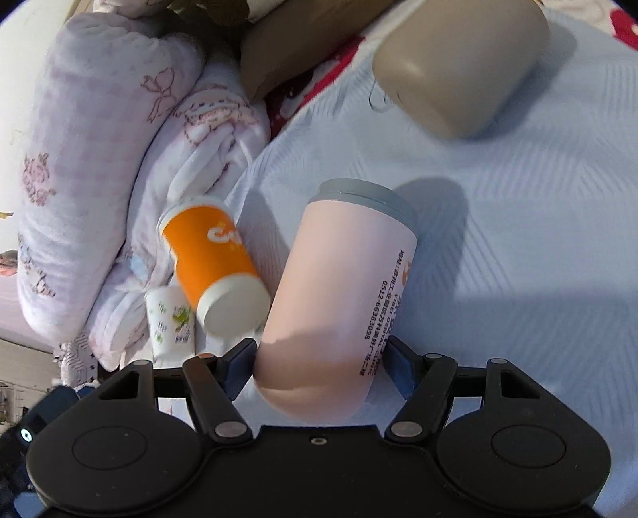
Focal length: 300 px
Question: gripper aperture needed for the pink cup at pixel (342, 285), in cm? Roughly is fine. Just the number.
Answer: 5

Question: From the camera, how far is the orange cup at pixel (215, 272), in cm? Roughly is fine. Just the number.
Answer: 22

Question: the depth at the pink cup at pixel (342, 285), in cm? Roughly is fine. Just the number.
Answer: 11

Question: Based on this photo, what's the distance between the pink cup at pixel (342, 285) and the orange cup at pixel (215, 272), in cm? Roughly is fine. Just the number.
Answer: 14

